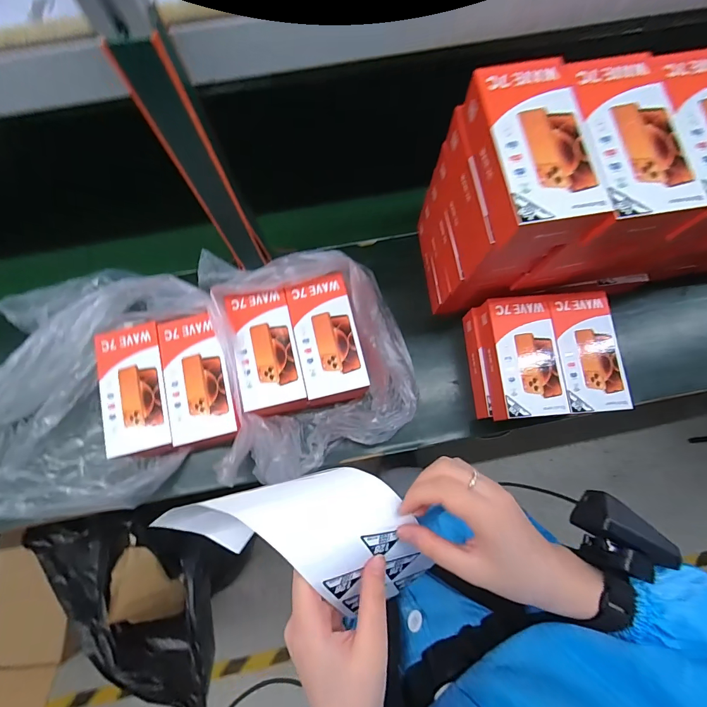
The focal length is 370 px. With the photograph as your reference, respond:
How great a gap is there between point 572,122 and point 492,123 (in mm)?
80

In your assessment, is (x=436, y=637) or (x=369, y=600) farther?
(x=436, y=637)

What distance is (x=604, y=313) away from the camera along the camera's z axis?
0.569m

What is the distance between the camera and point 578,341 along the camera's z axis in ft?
1.855

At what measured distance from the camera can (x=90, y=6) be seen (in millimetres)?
260

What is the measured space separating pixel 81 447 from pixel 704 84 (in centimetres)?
94.9

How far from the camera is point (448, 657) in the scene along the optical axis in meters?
0.354

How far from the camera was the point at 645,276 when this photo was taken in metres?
0.662

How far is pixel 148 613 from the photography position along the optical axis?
0.809m

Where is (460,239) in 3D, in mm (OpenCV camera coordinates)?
(146, -155, 507)

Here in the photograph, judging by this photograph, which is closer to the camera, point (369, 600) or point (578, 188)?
point (369, 600)

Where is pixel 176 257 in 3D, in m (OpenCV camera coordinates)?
(-0.390, -0.210, 0.820)

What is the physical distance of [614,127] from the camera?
37.2 centimetres

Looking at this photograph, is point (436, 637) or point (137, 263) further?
point (137, 263)

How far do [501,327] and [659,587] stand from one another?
35.9 cm

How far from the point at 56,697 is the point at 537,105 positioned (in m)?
1.939

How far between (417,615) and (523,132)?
0.514 meters

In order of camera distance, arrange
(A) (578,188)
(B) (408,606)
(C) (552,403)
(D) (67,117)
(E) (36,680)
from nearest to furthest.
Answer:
(A) (578,188), (B) (408,606), (C) (552,403), (D) (67,117), (E) (36,680)

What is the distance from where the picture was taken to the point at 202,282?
0.633 metres

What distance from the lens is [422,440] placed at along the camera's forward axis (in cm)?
62.6

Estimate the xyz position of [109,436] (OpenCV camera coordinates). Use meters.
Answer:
(-0.340, 0.116, 0.520)

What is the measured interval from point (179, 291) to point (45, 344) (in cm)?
22.6

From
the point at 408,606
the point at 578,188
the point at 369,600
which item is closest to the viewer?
the point at 369,600
